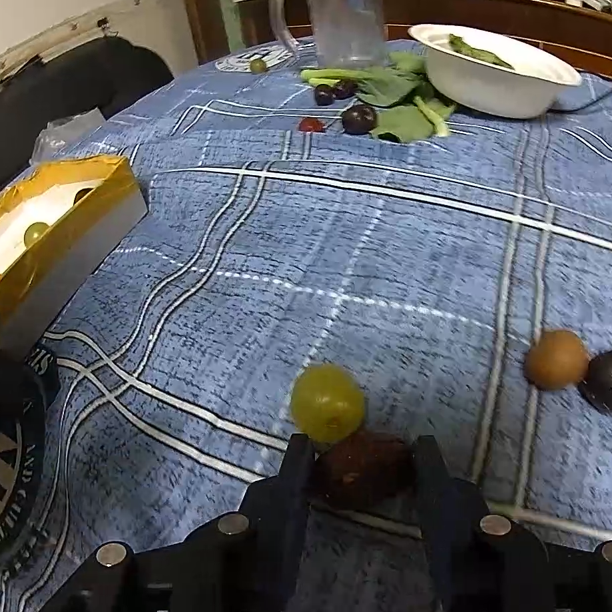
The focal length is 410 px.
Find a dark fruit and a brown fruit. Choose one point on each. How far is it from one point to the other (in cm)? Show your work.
Dark fruit: at (362, 470), depth ≈ 11.1 cm
Brown fruit: at (558, 362), depth ≈ 12.7 cm
Gap across the image ≈ 7.3 cm
Depth gap = 12.7 − 11.1 = 1.6 cm
Straight-line distance = √(gap across the image² + depth gap²) = √(7.3² + 1.6²) = 7.5 cm
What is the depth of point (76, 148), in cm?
33.3
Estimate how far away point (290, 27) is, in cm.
95.1
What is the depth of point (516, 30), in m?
0.71
